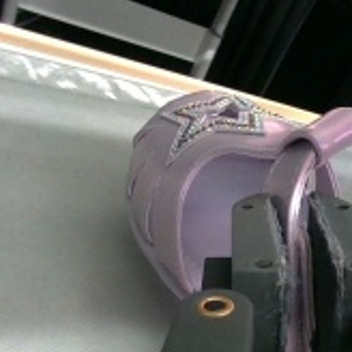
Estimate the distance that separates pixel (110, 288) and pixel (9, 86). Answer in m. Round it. approximately 0.15m
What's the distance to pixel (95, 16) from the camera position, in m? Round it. approximately 1.81m
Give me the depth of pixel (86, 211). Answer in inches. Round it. approximately 8in
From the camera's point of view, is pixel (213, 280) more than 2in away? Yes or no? yes
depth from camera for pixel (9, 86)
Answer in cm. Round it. approximately 27cm
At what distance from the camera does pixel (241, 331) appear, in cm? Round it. approximately 6cm
